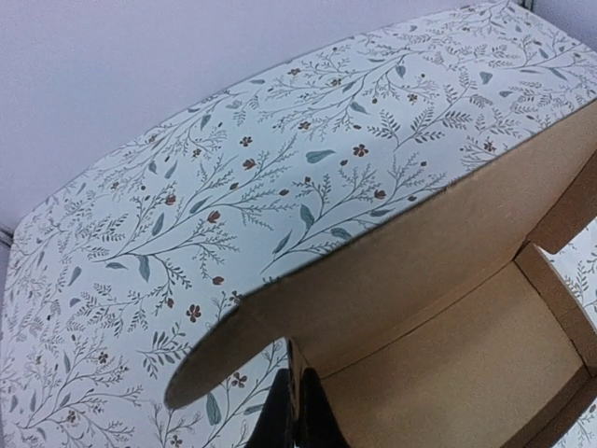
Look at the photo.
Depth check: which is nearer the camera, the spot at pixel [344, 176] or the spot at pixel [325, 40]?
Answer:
spot at pixel [344, 176]
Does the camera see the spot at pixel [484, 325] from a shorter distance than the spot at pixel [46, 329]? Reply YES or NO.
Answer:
YES
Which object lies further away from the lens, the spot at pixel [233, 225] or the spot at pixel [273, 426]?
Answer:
spot at pixel [233, 225]
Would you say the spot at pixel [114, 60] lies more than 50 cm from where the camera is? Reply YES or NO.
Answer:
NO
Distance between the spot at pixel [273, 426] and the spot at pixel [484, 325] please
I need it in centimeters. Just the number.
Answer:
20.7
